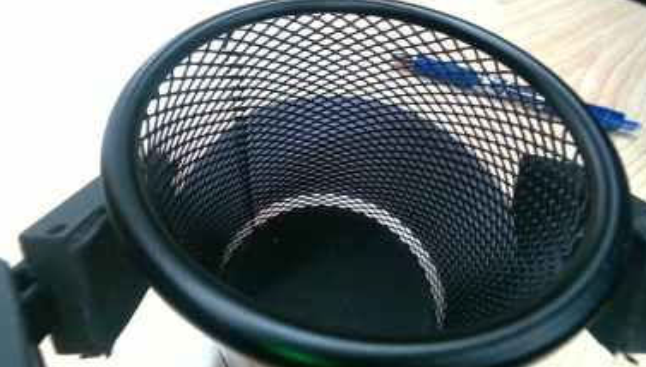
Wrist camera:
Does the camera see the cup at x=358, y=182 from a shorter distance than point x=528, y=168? no
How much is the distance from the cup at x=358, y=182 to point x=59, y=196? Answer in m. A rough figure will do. roughly 0.13 metres
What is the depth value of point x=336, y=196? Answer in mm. roughly 156 millimetres
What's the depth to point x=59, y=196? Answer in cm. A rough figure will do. roughly 17 centimetres
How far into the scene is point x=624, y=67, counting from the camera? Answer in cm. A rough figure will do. roughly 27 centimetres
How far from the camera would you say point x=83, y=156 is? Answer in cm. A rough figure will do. roughly 18 centimetres
